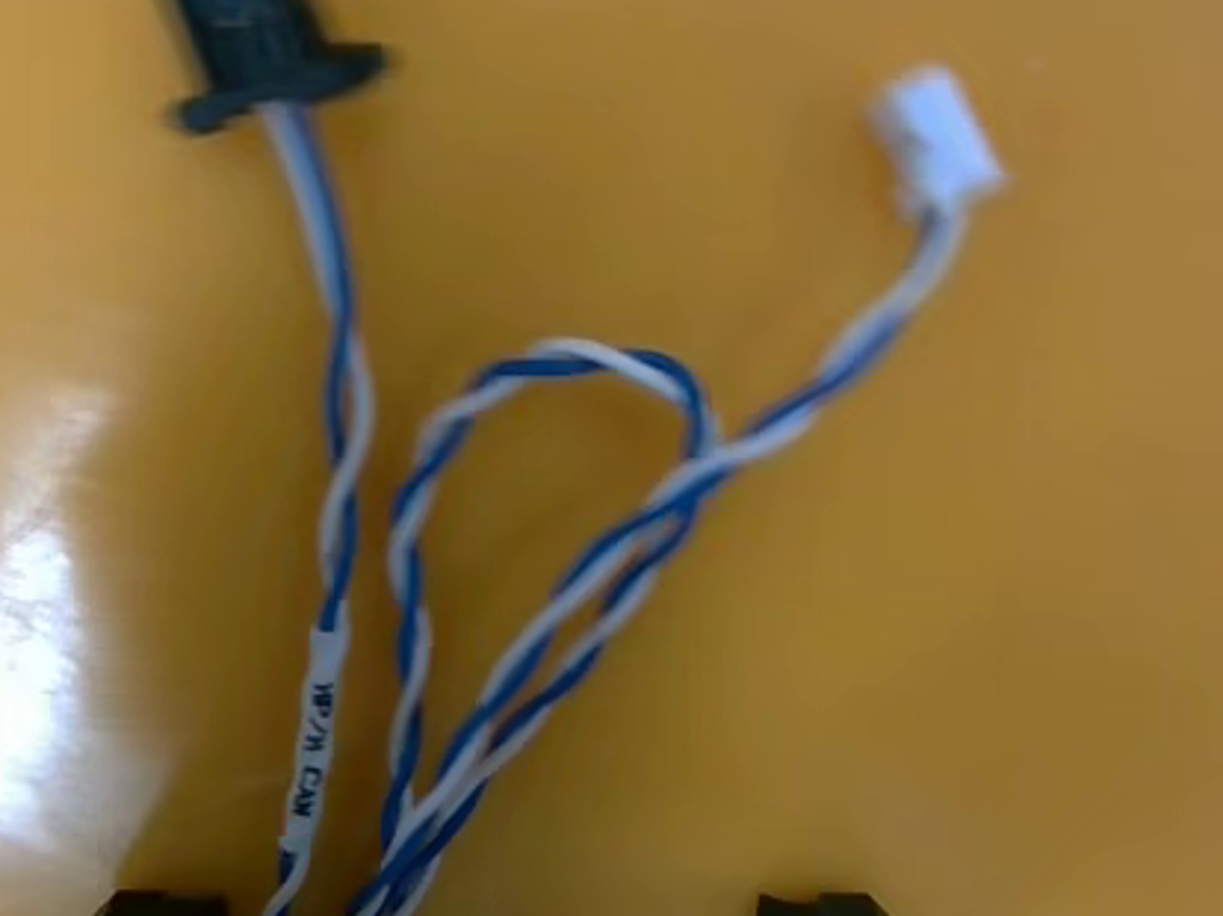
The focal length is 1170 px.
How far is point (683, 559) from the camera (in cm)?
9.7
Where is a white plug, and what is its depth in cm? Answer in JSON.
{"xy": [937, 149], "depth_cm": 8.4}
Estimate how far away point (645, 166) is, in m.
0.087
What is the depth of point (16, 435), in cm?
9.3
